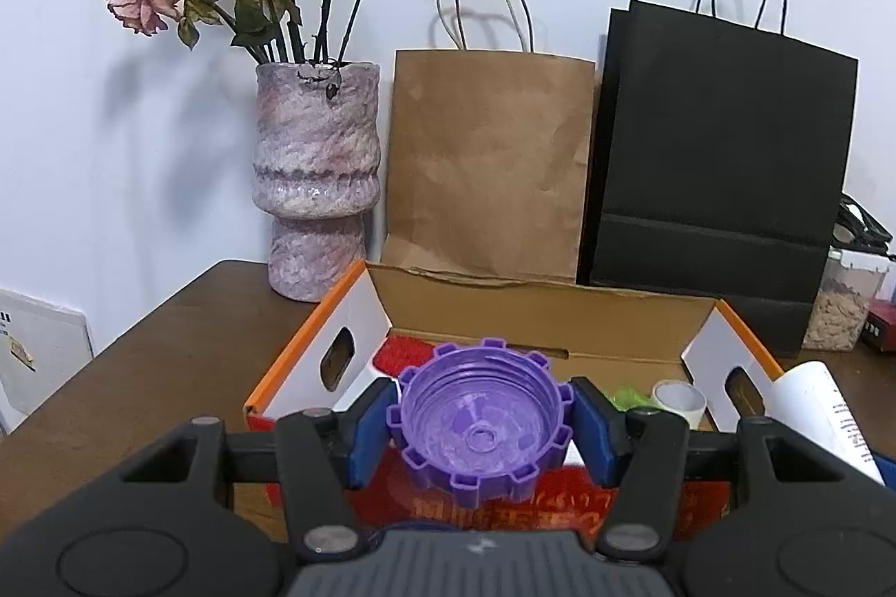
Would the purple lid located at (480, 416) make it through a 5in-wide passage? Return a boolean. true
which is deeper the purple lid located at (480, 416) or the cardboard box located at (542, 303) Looks like the cardboard box.
